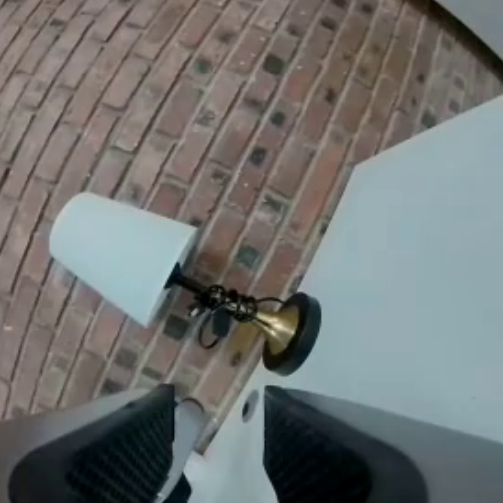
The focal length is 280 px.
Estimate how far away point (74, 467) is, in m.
0.052
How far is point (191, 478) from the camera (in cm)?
45.0
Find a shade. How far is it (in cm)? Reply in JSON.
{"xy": [123, 250], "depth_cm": 33.5}
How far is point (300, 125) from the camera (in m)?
0.493
